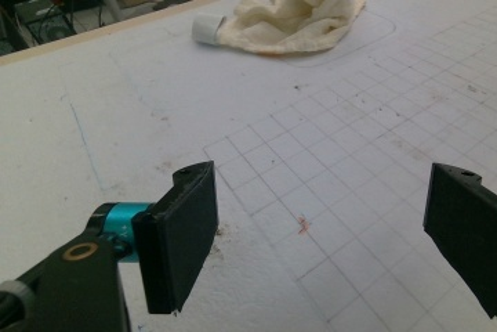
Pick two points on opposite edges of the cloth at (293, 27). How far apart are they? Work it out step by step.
True size ≈ 16.9 cm
Endpoints: (193, 27), (349, 27)
Apparent size = 349 − 193 = 156 px
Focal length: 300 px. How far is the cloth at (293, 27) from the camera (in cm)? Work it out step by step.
Distance from the camera = focal length × true size ÷ apparent size = 300 × 16.9 ÷ 156 = 32.5 cm
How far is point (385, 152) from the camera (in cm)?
20.5
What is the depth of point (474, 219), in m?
0.08
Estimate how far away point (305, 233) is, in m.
0.17
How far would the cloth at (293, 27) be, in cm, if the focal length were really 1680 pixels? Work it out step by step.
Distance from the camera = focal length × true size ÷ apparent size = 1680 × 16.9 ÷ 156 = 182.0 cm
